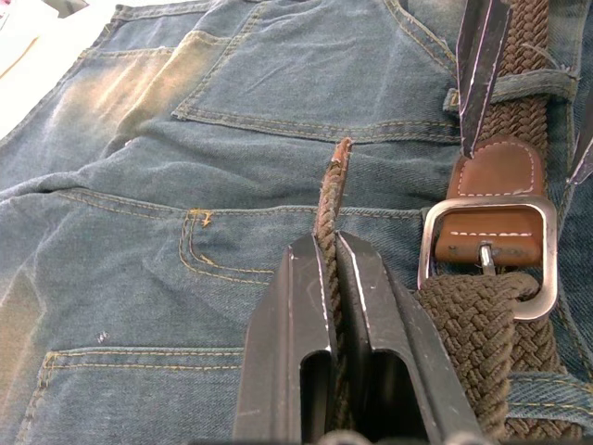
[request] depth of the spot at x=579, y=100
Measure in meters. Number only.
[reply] 0.158
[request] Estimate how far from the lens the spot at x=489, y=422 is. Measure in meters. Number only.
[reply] 0.070
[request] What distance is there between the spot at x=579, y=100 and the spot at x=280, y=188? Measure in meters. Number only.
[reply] 0.145
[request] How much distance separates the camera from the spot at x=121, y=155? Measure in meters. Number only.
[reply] 0.252
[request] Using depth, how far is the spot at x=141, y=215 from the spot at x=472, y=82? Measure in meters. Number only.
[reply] 0.188
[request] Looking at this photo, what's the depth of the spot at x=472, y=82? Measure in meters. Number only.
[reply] 0.129
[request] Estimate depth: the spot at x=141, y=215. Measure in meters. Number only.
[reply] 0.220
